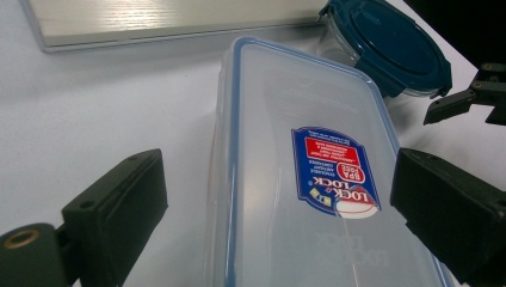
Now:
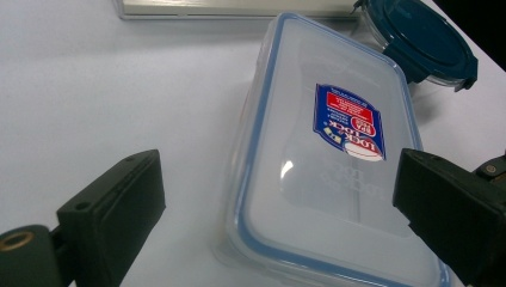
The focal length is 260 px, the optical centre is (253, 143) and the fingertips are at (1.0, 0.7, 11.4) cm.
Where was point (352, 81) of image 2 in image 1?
[329, 114]
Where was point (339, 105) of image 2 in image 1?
[321, 152]
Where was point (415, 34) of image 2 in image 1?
[386, 42]
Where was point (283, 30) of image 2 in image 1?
[241, 62]
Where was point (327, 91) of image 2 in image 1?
[305, 136]
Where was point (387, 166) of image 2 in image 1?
[384, 218]
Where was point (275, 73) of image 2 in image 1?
[241, 123]
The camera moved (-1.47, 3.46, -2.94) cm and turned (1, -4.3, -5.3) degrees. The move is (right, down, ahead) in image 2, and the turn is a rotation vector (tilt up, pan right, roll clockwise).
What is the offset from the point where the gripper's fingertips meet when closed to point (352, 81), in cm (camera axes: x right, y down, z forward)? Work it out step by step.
In image 1: (329, 114)
Lens distortion: small
Corrected for the turn = (329, 114) rotated by (-1, 4.3, 5.3) degrees = (353, 126)
Shift in y = 126 - 81 = 45 px
Pixels from centre = 126 - 143 = -17 px
Depth = (focal length * move down - pixels from centre * move ahead) / shift = (260 * 3.46 - (-17) * (-2.94)) / 45 = (899.6 - 49.98) / 45 = 849.62 / 45 = 18.9 cm
Right of the camera = (x - centre x) * depth / focal length = (352 - 253) * 18.9 / 260 = 7.2 cm
Down from the camera = (y - centre y) * depth / focal length = (81 - 143) * 18.9 / 260 = -4.5 cm
Offset = (right, down, depth) - fingertips = (7.2, -4.5, 18.9) - (1.0, 0.7, 11.4) = (6.2, -5.2, 7.5) cm
Would closing now pinch that exact spot? no
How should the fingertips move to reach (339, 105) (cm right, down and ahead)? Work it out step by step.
In image 1: (321, 152)
Lens distortion: small
Corrected for the turn = (321, 152) rotated by (-1, 4.3, 5.3) degrees = (341, 164)
Shift in y = 164 - 105 = 59 px
Pixels from centre = 164 - 143 = 21 px
Depth = (focal length * move down - pixels from centre * move ahead) / shift = (260 * 3.46 - 21 * (-2.94)) / 59 = (899.6 - (-61.74)) / 59 = 961.34 / 59 = 16.3 cm
Right of the camera = (x - centre x) * depth / focal length = (339 - 253) * 16.3 / 260 = 5.4 cm
Down from the camera = (y - centre y) * depth / focal length = (105 - 143) * 16.3 / 260 = -2.4 cm
Offset = (right, down, depth) - fingertips = (5.4, -2.4, 16.3) - (1.0, 0.7, 11.4) = (4.4, -3.1, 4.9) cm
Would closing now pinch that exact spot? no
